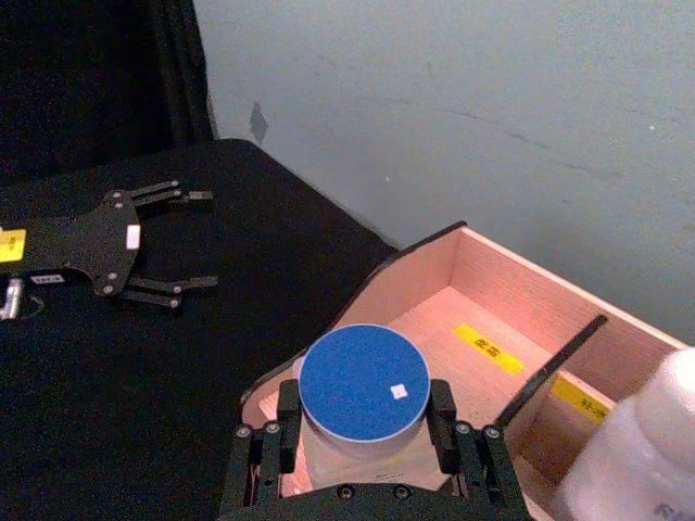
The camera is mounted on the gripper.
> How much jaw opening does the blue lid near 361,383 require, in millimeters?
45 mm
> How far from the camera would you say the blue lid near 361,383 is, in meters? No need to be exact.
0.15 m
